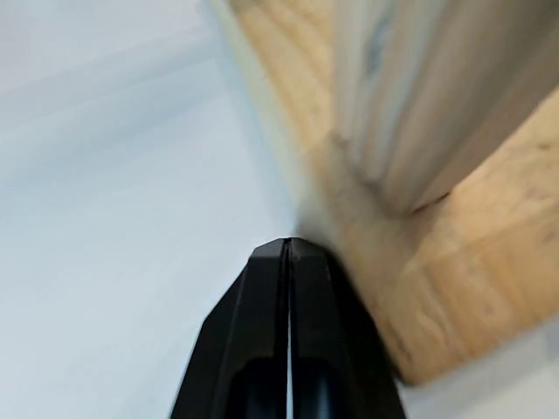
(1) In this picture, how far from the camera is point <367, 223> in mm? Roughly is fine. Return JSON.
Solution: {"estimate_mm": 75}
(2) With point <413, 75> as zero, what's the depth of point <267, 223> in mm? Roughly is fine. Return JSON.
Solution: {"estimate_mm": 59}
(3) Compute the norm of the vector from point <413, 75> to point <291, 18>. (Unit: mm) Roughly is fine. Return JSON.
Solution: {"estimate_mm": 108}
